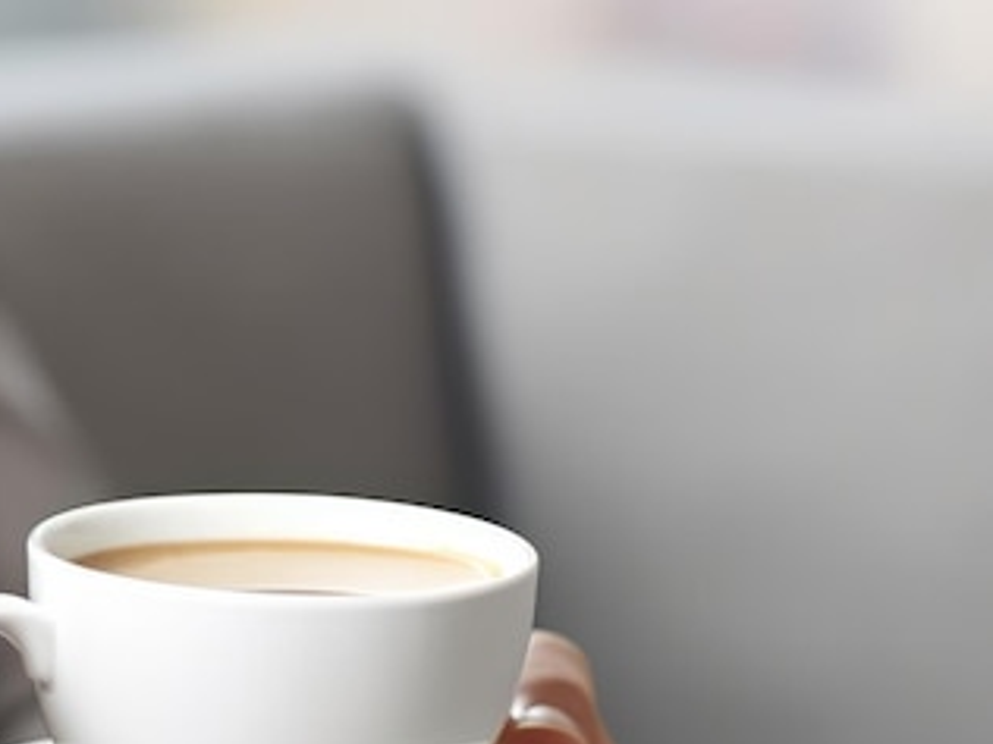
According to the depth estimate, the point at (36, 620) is 80 cm from the camera.
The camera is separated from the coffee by 83 cm.
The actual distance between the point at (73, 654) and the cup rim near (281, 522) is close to 6 cm.
